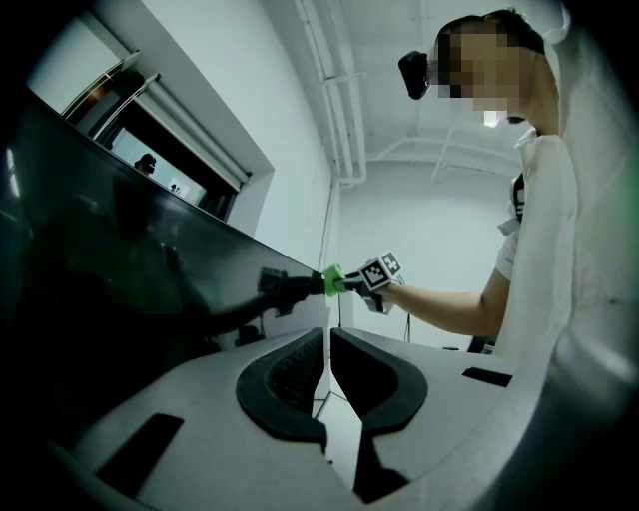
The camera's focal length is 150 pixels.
Input: Compute the depth difference, the spot at pixel [454, 251] minus the spot at pixel [227, 243].
Output: around 1.52 metres
Input: Is the separation between the spot at pixel [393, 164] and the camera under 1 metre?
Output: no
Input: Which is closest to the camera between the spot at pixel [417, 210] and the spot at pixel [371, 179]?
Output: the spot at pixel [417, 210]
Input: how far away is the spot at pixel [334, 169] from the camera in this shot
Output: around 1.95 metres
